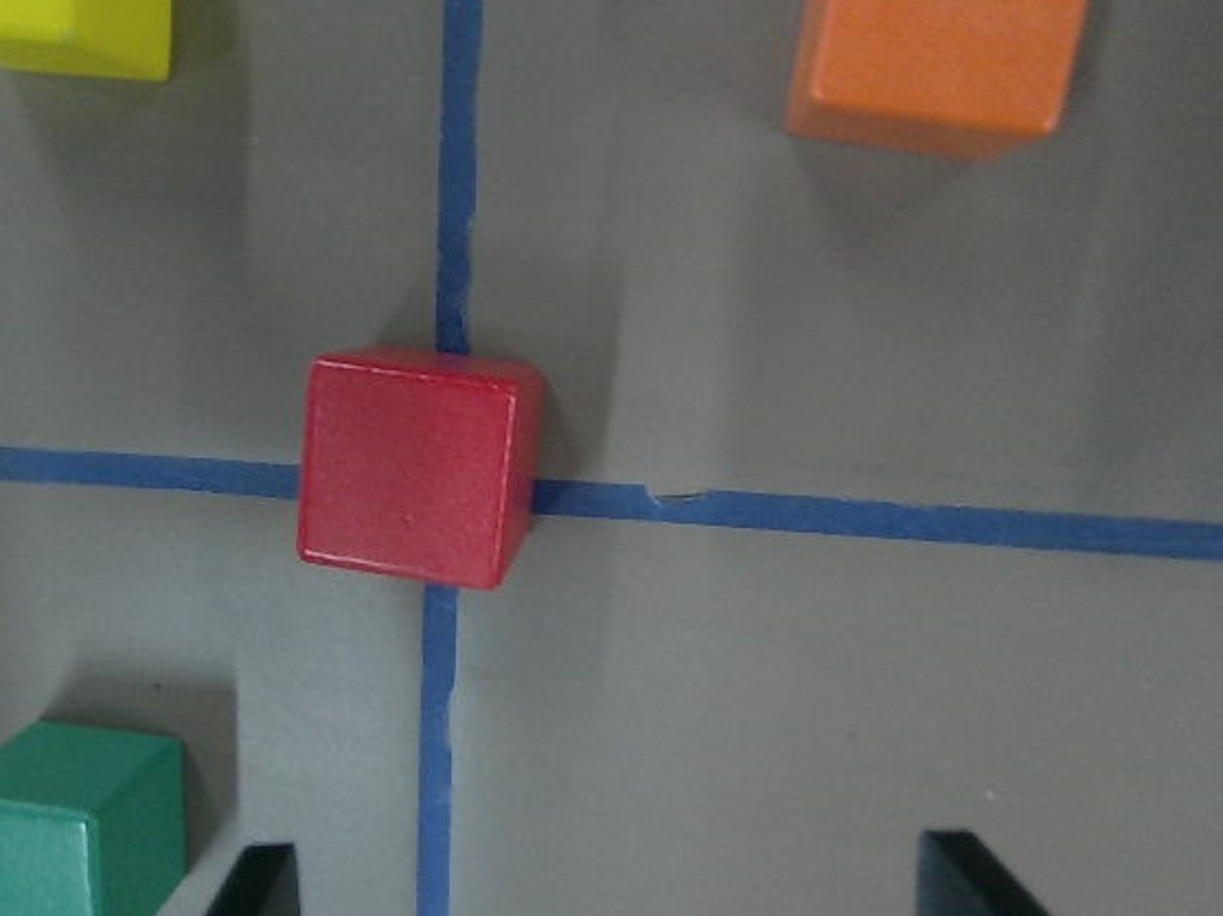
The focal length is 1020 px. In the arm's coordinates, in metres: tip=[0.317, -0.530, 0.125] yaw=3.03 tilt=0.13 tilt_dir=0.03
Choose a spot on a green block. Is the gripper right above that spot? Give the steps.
Green block: at (55, 833)
Going straight down, the gripper lands at: (629, 639)
Offset right in the image ≈ -0.146 m
Offset up in the image ≈ -0.039 m
Image right, in the arm's axes = (cos(yaw), sin(yaw)) = (cos(3.03), sin(3.03)) = (-0.994, 0.111)
Image up, in the arm's axes = (-sin(yaw), cos(yaw)) = (-0.111, -0.994)
Move = offset right × image right + offset up × image up = -0.146 × (-0.994, 0.111) + (-0.039) × (-0.111, -0.994) = (0.149, 0.023) m
Goal = tip + move = (0.317, -0.530) + (0.149, 0.023) = (0.466, -0.507) m
Length of the move = √(0.149² + 0.023²) = 0.151 m
Lined up (within 0.02 m)? 0.151 ≥ 0.02, so no
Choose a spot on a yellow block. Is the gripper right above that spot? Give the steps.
Yellow block: at (47, 20)
Going straight down, the gripper lands at: (629, 639)
Offset right in the image ≈ -0.122 m
Offset up in the image ≈ 0.154 m
Image right, in the arm's axes = (cos(yaw), sin(yaw)) = (cos(3.03), sin(3.03)) = (-0.994, 0.111)
Image up, in the arm's axes = (-sin(yaw), cos(yaw)) = (-0.111, -0.994)
Move = offset right × image right + offset up × image up = -0.122 × (-0.994, 0.111) + 0.154 × (-0.111, -0.994) = (0.104, -0.167) m
Goal = tip + move = (0.317, -0.530) + (0.104, -0.167) = (0.421, -0.697) m
Length of the move = √(0.104² + (-0.167)²) = 0.197 m
Lined up (within 0.02 m)? 0.197 ≥ 0.02, so no
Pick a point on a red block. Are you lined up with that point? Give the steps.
Red block: at (421, 439)
Going straight down, the gripper lands at: (629, 639)
Offset right in the image ≈ -0.044 m
Offset up in the image ≈ 0.060 m
Image right, in the arm's axes = (cos(yaw), sin(yaw)) = (cos(3.03), sin(3.03)) = (-0.994, 0.111)
Image up, in the arm's axes = (-sin(yaw), cos(yaw)) = (-0.111, -0.994)
Move = offset right × image right + offset up × image up = -0.044 × (-0.994, 0.111) + 0.060 × (-0.111, -0.994) = (0.037, -0.065) m
Goal = tip + move = (0.317, -0.530) + (0.037, -0.065) = (0.354, -0.595) m
Length of the move = √(0.037² + (-0.065)²) = 0.075 m
Lined up (within 0.02 m)? 0.075 ≥ 0.02, so no
